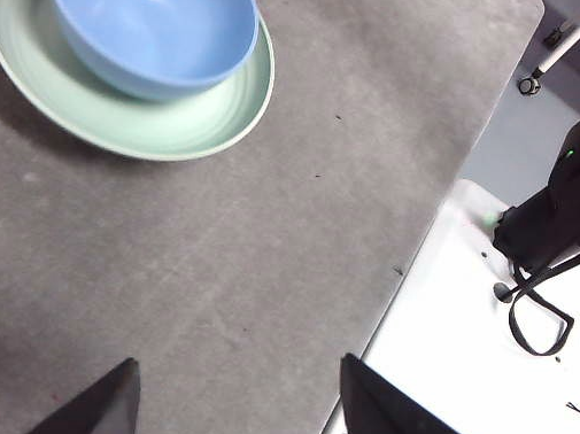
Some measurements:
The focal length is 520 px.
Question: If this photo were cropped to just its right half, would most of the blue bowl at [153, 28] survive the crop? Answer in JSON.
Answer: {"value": "no"}

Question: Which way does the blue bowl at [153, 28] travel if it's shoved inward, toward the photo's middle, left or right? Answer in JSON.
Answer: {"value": "right"}

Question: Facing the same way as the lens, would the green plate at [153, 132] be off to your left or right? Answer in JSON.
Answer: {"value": "left"}

